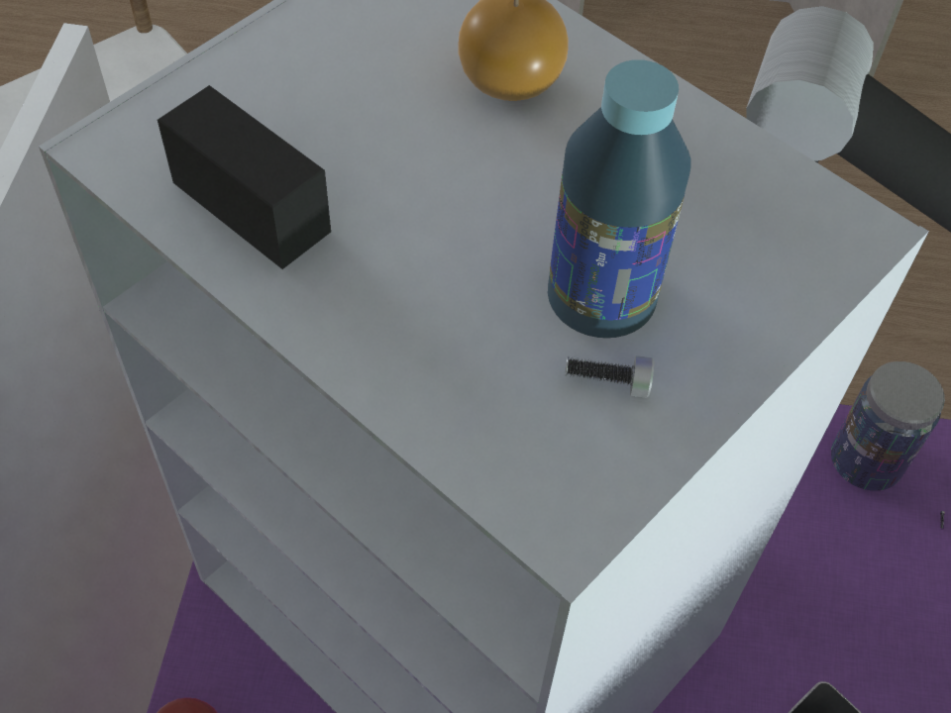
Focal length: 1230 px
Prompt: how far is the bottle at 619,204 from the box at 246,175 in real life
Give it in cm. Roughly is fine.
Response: Around 18 centimetres, point to point.

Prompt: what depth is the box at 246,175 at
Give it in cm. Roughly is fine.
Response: I'd estimate 59 centimetres.

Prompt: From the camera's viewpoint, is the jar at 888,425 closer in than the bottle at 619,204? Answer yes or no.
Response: no

